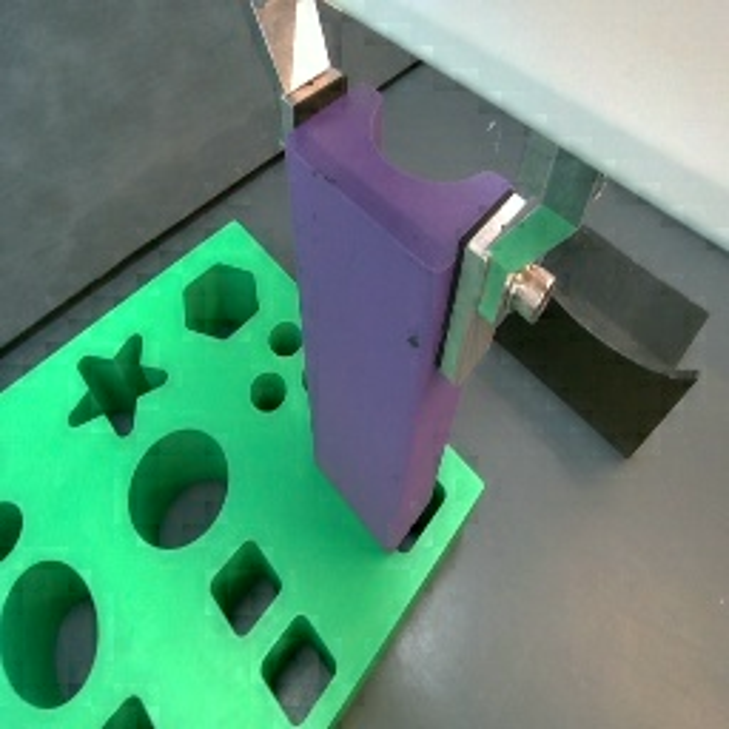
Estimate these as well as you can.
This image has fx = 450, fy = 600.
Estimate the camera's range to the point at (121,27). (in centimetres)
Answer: 35.9 centimetres.
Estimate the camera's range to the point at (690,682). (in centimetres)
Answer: 24.9 centimetres.
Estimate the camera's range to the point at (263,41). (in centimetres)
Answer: 12.2 centimetres.
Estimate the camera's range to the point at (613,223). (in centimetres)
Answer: 42.7 centimetres.
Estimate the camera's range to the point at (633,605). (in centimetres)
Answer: 26.6 centimetres.
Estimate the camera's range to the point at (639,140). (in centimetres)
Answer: 6.2 centimetres.
